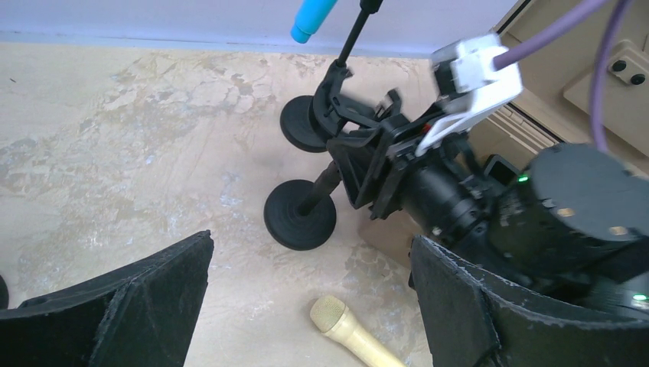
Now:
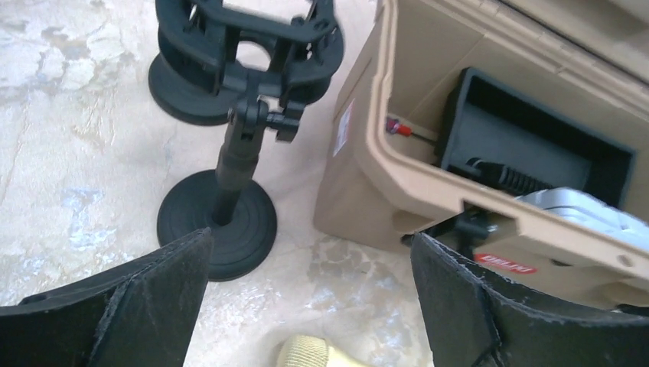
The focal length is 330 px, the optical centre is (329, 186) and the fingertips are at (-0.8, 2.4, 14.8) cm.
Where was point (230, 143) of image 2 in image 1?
[329, 172]
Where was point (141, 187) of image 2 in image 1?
[261, 180]
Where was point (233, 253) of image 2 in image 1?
[304, 234]
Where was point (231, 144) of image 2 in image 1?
[330, 173]
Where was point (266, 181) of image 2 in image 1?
[336, 198]
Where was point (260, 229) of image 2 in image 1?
[324, 225]
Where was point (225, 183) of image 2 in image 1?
[317, 192]
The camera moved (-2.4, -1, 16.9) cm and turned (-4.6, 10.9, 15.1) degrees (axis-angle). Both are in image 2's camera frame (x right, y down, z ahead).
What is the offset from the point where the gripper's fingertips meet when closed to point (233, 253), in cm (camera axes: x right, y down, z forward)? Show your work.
Match in image 1: (304, 234)
Lens distortion: small
Without the rotation = (304, 234) rotated by (4.6, -10.9, -15.1) degrees = (251, 222)
Parallax in y = 222 − 253 = -31 px
Pixels from centre = 222 − 186 = 36 px
Depth = (focal length × move down − pixels from centre × move ahead) ÷ parallax = (330 × (-1) − 36 × 16.9) ÷ (-31) = (-330 − 608.4) ÷ (-31) = -938.4 ÷ (-31) = 30.3 cm
Right of the camera = (x − centre x) × depth ÷ focal length = (233 − 329) × 30.3 ÷ 330 = -8.8 cm
Down from the camera = (y − centre y) × depth ÷ focal length = (253 − 186) × 30.3 ÷ 330 = 6.2 cm
From the fingertips = (right, down, depth) − fingertips = (-8.8, 6.2, 30.3) − (-0.8, 2.4, 14.8) = (-8.0, 3.8, 15.5) cm
If I closed now, would that point be between the fingertips? no
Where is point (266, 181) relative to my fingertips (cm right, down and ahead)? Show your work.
Match in image 1: (336, 198)
Lens distortion: small
Without the rotation = (336, 198) rotated by (4.6, -10.9, -15.1) degrees = (273, 178)
Parallax in x = 273 − 266 = 7 px, too small to triangulate
Depth ≈ 35.9 cm
Right of the camera = (x − centre x) × depth ÷ focal length = (266 − 329) × 35.9 ÷ 330 = -6.9 cm
Down from the camera = (y − centre y) × depth ÷ focal length = (181 − 186) × 35.9 ÷ 330 = -0.5 cm
From the fingertips = (right, down, depth) − fingertips = (-6.9, -0.5, 35.9) − (-0.8, 2.4, 14.8) = (-6.1, -2.9, 21.1) cm
If I closed now, would that point be between the fingertips? no
